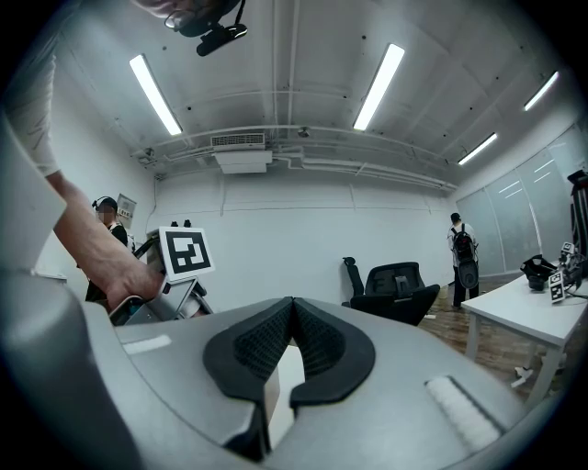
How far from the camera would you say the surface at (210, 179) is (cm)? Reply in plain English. The distance from the camera to the surface at (210, 179) is 658 cm.
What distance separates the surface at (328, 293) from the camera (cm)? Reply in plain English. Looking through the camera, the surface at (328, 293) is about 539 cm away.
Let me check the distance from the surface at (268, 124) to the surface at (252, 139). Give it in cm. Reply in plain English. Going straight from the surface at (268, 124) to the surface at (252, 139) covers 131 cm.
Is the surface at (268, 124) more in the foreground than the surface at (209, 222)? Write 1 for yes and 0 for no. 1
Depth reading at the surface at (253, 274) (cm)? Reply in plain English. Measured from the camera, the surface at (253, 274) is 550 cm away.
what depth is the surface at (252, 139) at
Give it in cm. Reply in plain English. The depth of the surface at (252, 139) is 465 cm.
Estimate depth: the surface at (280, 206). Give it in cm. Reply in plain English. The distance between the lens and the surface at (280, 206) is 635 cm.
